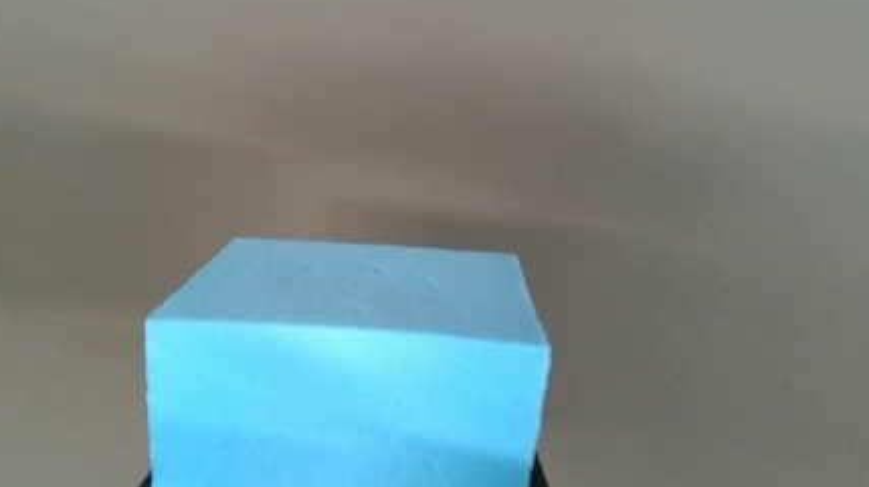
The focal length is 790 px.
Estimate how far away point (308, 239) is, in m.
0.272
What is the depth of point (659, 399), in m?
0.301
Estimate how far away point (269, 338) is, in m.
0.121
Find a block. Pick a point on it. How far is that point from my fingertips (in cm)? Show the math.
Where the fingertips would meet: at (359, 467), depth ≈ 16.4 cm
Block: at (346, 393), depth ≈ 12.3 cm
Forward = object depth - fingertip depth = 12.3 - 16.4 = -4.1 cm
Right of the fingertips ≈ 0.1 cm
Down from the fingertips ≈ -2.7 cm
Total distance = sqrt(forward^2 + right^2 + down^2) = sqrt((-4.1)^2 + 0.1^2 + (-2.7)^2) = 4.9 cm
